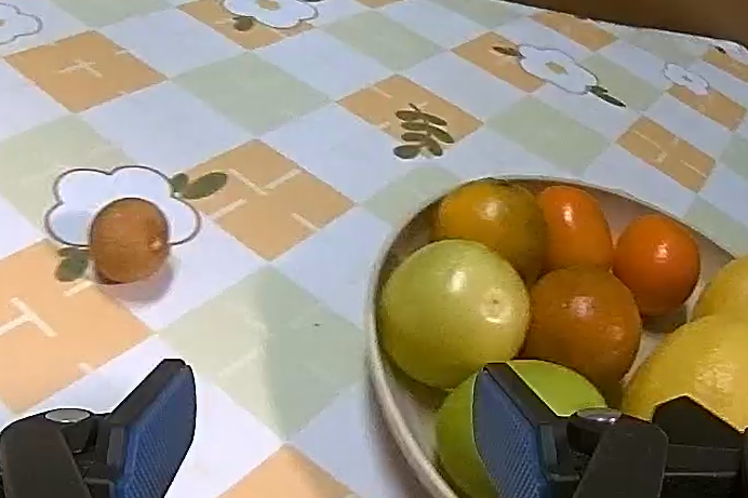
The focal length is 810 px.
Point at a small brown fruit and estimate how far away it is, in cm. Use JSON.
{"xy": [130, 230], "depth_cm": 25.2}
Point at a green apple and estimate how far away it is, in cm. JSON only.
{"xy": [454, 308], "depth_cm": 23.6}
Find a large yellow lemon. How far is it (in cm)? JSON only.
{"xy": [724, 362], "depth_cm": 22.0}
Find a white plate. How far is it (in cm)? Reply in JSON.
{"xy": [405, 401], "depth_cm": 23.6}
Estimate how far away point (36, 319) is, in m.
0.242
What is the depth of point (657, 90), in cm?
50.7
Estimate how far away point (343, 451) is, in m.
0.235
